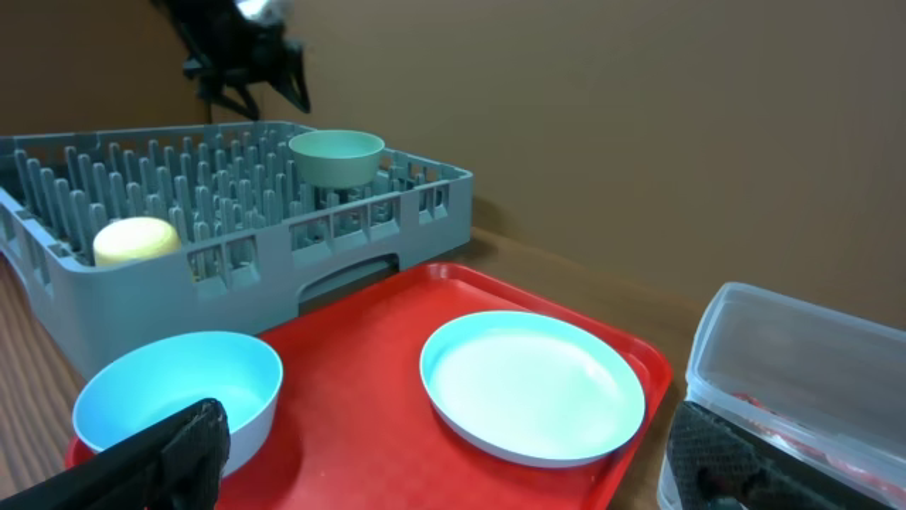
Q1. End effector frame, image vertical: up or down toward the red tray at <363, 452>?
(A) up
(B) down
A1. B

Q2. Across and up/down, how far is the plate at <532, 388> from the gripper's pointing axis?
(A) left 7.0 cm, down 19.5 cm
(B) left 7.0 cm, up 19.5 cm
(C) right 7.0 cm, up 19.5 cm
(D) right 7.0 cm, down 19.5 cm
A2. D

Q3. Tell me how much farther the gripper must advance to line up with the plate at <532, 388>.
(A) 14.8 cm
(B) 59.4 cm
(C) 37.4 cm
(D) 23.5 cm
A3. D

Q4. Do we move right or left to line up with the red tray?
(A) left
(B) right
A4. A

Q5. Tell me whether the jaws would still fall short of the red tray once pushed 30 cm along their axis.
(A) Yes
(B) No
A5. B

